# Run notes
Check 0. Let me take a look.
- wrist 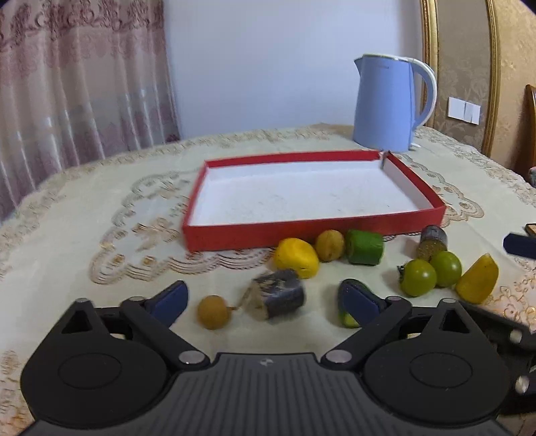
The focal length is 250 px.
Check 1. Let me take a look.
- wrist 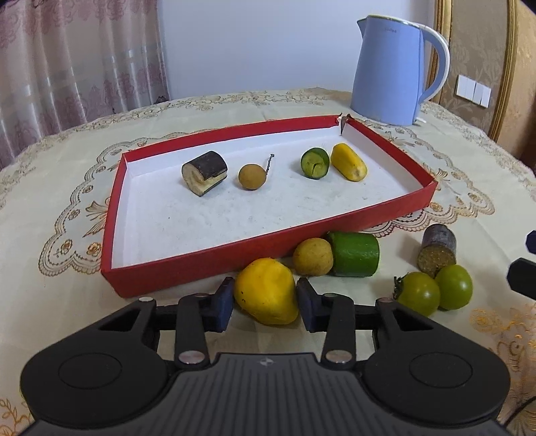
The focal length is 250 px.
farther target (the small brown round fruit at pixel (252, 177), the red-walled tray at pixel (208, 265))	The small brown round fruit.
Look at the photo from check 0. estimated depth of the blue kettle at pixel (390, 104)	47.1 centimeters.
